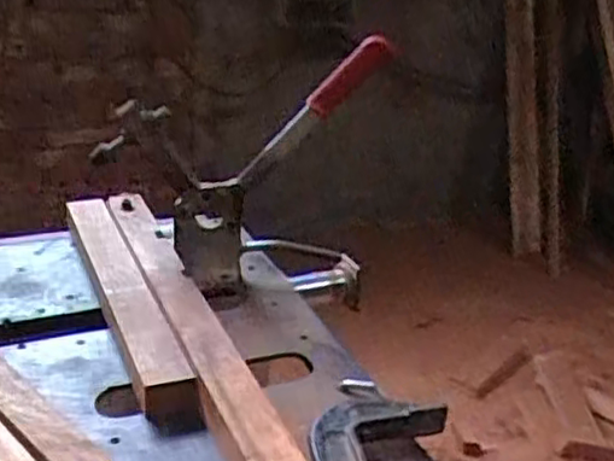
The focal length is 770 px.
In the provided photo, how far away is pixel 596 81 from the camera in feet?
7.34

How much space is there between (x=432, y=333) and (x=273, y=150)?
56.60 inches

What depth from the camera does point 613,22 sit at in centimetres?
214.0

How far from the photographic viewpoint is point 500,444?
1.69 metres

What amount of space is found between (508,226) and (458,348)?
0.56 meters

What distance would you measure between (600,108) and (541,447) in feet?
3.47

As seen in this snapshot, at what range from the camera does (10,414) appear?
1.782 feet

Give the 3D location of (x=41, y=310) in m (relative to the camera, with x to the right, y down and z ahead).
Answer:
(-0.252, 0.076, 0.731)

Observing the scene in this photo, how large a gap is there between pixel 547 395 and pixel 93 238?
4.341 ft

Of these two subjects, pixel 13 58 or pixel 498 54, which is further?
pixel 498 54

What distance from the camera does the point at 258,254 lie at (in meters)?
0.82

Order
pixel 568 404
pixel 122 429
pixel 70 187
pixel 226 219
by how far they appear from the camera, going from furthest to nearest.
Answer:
1. pixel 70 187
2. pixel 568 404
3. pixel 226 219
4. pixel 122 429

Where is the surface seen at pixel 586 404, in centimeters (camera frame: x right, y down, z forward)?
(64.3, 40.1, 179.8)

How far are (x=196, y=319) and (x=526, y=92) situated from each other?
1.80 meters

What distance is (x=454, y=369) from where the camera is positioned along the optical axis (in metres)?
1.91

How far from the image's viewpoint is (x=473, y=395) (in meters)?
1.82

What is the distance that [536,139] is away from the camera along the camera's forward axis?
2301mm

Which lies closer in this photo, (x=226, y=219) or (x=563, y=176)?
(x=226, y=219)

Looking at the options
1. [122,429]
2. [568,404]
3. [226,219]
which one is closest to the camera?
[122,429]

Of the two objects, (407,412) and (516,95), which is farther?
(516,95)

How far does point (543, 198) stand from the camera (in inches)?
91.18

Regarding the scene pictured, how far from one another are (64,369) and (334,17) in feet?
4.38

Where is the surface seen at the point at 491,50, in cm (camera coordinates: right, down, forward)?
(52.7, -51.6, 223.1)
